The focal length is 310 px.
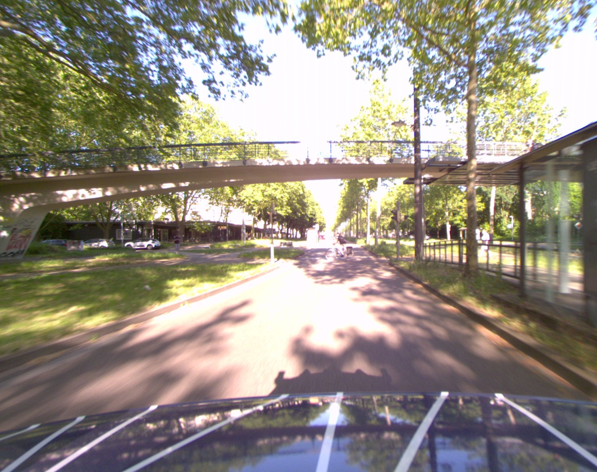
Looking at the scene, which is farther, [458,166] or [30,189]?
[30,189]

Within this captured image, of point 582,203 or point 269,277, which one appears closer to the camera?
point 582,203

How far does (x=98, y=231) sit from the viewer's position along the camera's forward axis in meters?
56.1

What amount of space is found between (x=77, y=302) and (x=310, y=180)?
43.4 feet

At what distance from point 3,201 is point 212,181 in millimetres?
11088

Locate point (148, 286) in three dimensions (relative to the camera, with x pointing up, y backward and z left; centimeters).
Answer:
(-157, -1034, 454)

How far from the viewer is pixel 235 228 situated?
73681 mm

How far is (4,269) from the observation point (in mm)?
15443

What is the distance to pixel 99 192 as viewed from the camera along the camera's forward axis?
62.0ft

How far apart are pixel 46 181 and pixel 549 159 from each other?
2229 centimetres

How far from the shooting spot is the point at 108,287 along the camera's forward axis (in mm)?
10207

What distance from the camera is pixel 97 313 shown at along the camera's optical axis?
6.93 m

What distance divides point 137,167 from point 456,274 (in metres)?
16.2

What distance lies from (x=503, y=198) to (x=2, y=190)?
220 feet

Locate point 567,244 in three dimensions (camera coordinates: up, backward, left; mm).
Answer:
(-144, -4528, -4438)

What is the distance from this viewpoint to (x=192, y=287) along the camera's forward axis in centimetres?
984

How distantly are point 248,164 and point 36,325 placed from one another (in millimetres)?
12304

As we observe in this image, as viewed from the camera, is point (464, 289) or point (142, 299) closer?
point (464, 289)

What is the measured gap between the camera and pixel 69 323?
6.21 metres

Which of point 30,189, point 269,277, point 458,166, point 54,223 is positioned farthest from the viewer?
point 54,223

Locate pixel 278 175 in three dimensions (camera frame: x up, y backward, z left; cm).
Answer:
(348, -1823, 99)

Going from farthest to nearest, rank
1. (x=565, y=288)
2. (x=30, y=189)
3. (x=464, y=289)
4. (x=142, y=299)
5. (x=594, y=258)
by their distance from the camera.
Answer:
(x=30, y=189) → (x=142, y=299) → (x=464, y=289) → (x=565, y=288) → (x=594, y=258)

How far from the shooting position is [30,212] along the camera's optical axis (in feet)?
64.2
